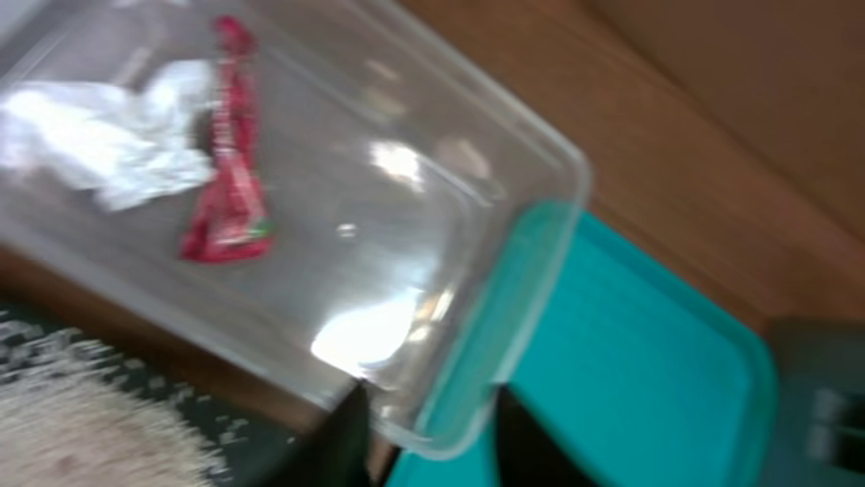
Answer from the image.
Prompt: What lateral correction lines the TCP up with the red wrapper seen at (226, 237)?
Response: 12.1 cm to the left

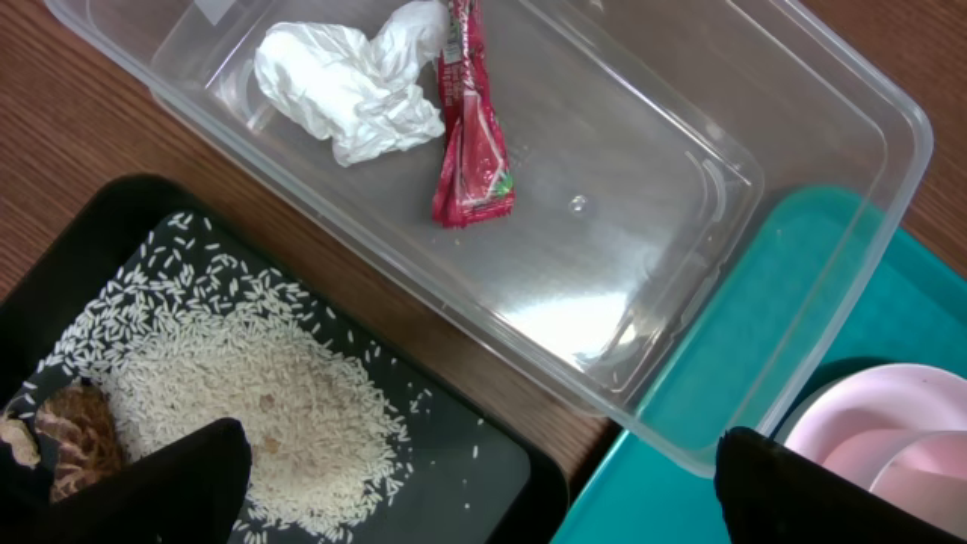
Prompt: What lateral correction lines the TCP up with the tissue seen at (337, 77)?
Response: 6.6 cm to the left

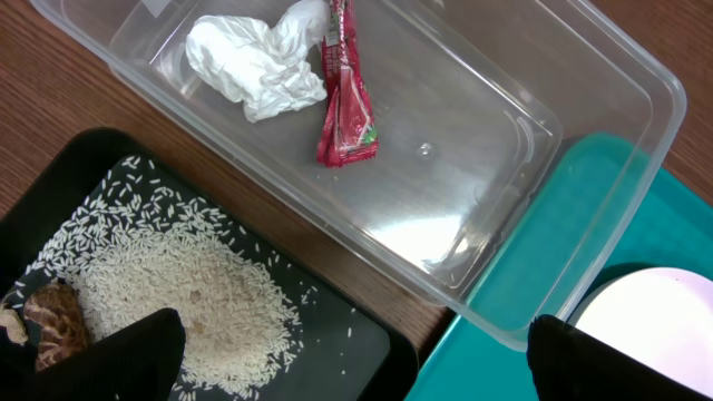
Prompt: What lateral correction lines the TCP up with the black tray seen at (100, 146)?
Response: 17.0 cm to the left

